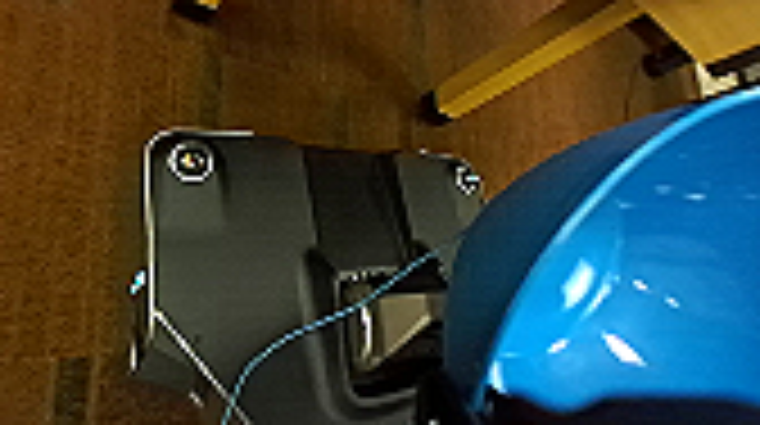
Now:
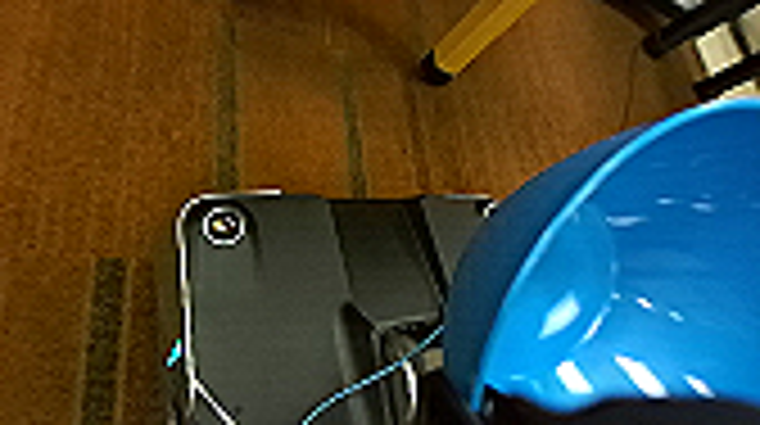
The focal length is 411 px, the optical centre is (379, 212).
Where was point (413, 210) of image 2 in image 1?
[387, 164]
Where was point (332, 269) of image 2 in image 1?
[300, 214]
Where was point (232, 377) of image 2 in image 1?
[194, 309]
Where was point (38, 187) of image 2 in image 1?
out of view
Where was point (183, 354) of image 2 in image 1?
[146, 282]
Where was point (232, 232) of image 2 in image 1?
[201, 169]
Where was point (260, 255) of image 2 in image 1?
[228, 194]
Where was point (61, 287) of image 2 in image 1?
[21, 211]
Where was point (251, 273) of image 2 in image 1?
[218, 211]
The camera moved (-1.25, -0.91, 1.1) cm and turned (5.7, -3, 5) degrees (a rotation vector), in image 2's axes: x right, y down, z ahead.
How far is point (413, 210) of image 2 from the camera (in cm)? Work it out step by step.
Same point in image 1: (387, 164)
Lens distortion: small
Without the rotation = (387, 164) rotated by (-5.7, 3, -5) degrees = (406, 204)
Parallax in x = 406 - 413 = -7 px, too small to triangulate
Depth by eye ≈ 73.2 cm
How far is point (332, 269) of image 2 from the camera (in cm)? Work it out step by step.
Same point in image 1: (300, 214)
Lens distortion: small
Without the rotation = (300, 214) rotated by (-5.7, 3, -5) degrees = (324, 261)
Parallax in x = 324 - 332 = -8 px, too small to triangulate
Depth by eye ≈ 57.5 cm
